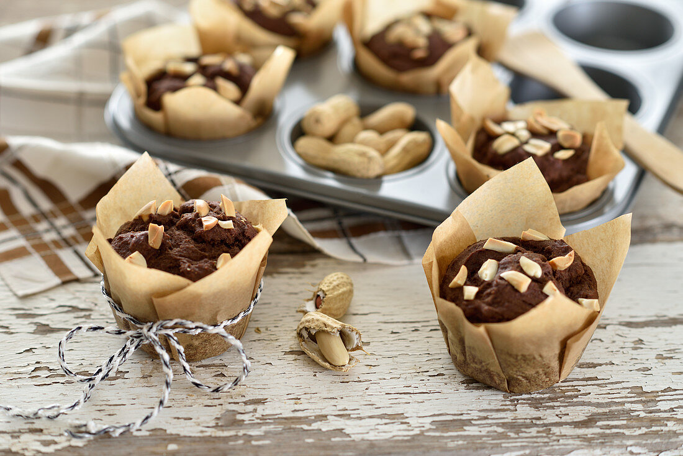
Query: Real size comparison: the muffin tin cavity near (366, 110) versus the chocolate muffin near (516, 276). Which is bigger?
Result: The muffin tin cavity.
